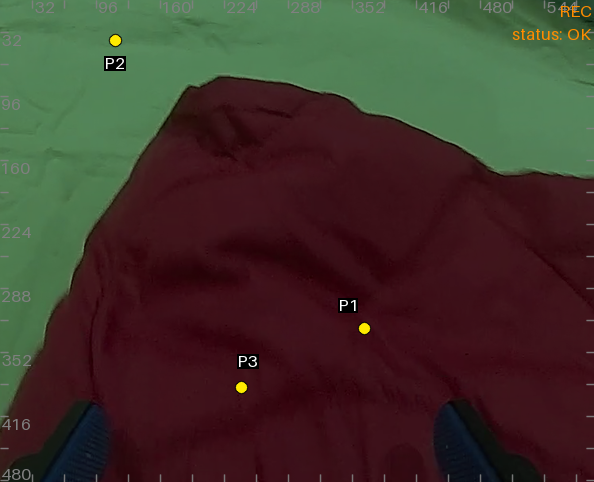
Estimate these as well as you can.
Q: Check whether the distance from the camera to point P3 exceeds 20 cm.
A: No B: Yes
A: A: No
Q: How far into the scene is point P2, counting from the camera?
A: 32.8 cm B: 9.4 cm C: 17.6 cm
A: A: 32.8 cm
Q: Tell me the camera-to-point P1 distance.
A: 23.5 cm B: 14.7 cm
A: B: 14.7 cm
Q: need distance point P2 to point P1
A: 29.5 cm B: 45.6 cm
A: A: 29.5 cm
